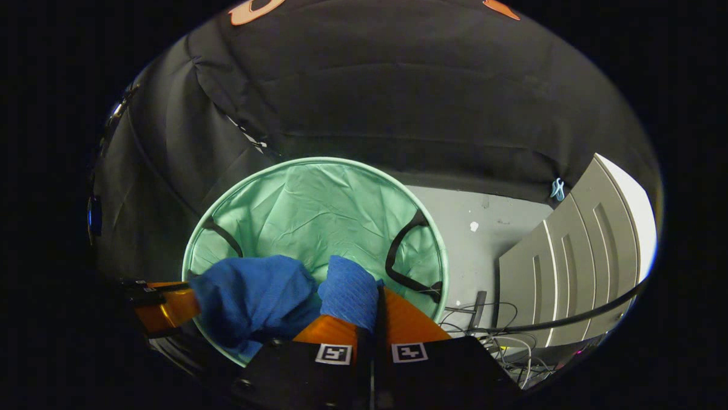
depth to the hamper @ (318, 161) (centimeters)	34.0
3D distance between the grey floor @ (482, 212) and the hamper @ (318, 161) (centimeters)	85.4
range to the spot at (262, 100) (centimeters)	68.6
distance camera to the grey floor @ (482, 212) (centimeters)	84.5
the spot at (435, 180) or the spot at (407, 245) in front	spot at (407, 245)
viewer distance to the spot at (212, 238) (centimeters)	25.6
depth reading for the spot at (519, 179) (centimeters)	83.7
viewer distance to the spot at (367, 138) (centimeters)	83.8
